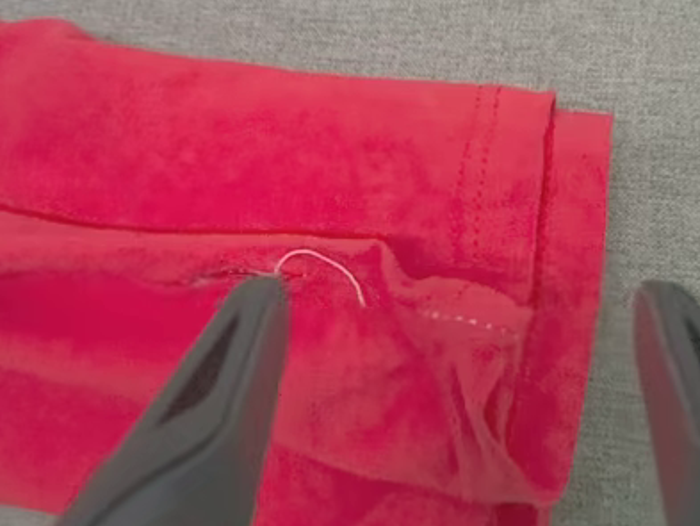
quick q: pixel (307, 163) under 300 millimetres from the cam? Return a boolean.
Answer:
True
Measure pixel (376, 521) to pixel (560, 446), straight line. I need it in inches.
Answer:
1.5 inches.
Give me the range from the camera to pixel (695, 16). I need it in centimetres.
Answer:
20.1 centimetres.
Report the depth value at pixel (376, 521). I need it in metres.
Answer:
0.181 metres.
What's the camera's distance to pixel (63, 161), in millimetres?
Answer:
218 millimetres.
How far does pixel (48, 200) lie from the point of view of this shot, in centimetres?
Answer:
21.8 centimetres.
